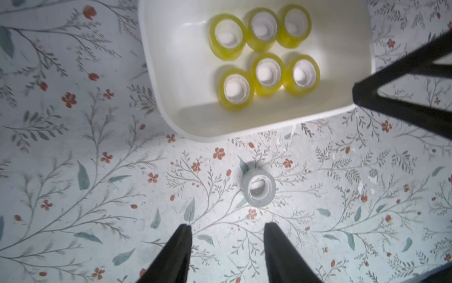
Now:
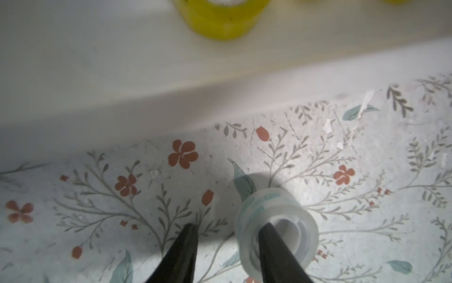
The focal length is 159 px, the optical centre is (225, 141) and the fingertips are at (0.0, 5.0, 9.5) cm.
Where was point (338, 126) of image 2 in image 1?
[282, 141]
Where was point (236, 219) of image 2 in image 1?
[241, 182]
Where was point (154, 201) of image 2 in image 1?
[206, 174]
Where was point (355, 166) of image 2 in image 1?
[292, 159]
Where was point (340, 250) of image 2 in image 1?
[291, 201]
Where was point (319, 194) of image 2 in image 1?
[277, 172]
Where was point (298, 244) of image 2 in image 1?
[267, 191]
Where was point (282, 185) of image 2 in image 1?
[261, 167]
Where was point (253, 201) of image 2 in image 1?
[248, 173]
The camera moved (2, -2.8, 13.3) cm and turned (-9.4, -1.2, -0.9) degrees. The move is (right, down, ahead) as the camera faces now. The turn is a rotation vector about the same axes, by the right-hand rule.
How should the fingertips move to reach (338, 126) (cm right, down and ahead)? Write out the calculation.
In image 1: (282, 141)
Lens distortion: small
With the camera's turn undone = (282, 141) rotated by (9.4, 1.2, 0.9) degrees = (287, 116)
Parallax in x = 287 - 338 = -51 px
Pixels from centre = 287 - 225 = 62 px
Depth = (focal length * move right - pixels from centre * move ahead) / parallax = (159 * 2 - 62 * 13.3) / (-51) = (318 - 824.6) / (-51) = -506.6 / (-51) = 9.9 cm
Right of the camera = (x - centre x) * depth / focal length = (338 - 225) * 9.9 / 159 = 7.0 cm
Down from the camera = (y - centre y) * depth / focal length = (126 - 141) * 9.9 / 159 = -0.9 cm
Offset = (right, down, depth) - fingertips = (7.0, -0.9, 9.9) - (0.0, 5.0, 9.5) = (7.0, -5.9, 0.4) cm
Between the fingers? no
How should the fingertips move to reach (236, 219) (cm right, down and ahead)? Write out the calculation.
In image 1: (241, 182)
Lens distortion: small
With the camera's turn undone = (241, 182) rotated by (9.4, 1.2, 0.9) degrees = (243, 155)
Parallax in y = 155 - 219 = -64 px
Pixels from centre = 155 - 141 = 14 px
Depth = (focal length * move down - pixels from centre * move ahead) / parallax = (159 * (-2.8) - 14 * 13.3) / (-64) = (-445.2 - 186.2) / (-64) = -631.4 / (-64) = 9.9 cm
Right of the camera ≈ 0.7 cm
Down from the camera ≈ 4.5 cm
Offset = (right, down, depth) - fingertips = (0.7, 4.5, 9.9) - (0.0, 5.0, 9.5) = (0.7, -0.5, 0.4) cm
Between the fingers? maybe
